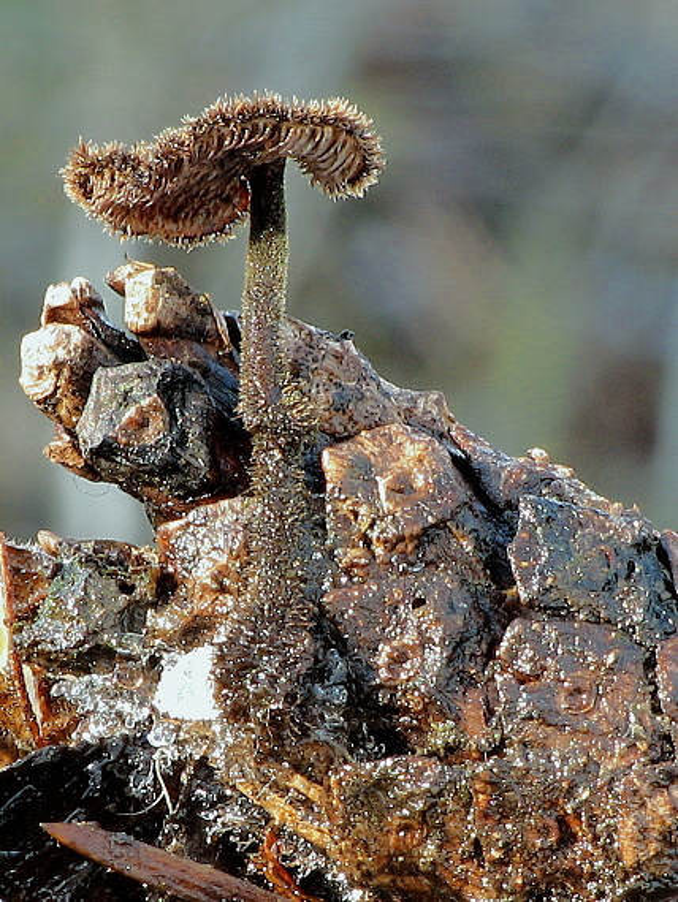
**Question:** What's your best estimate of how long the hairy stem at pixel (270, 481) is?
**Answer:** 31 millimetres

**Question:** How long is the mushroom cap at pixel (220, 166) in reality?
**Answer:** 17 millimetres

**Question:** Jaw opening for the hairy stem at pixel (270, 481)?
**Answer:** 3 millimetres

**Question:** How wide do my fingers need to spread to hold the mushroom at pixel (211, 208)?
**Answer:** 16 millimetres

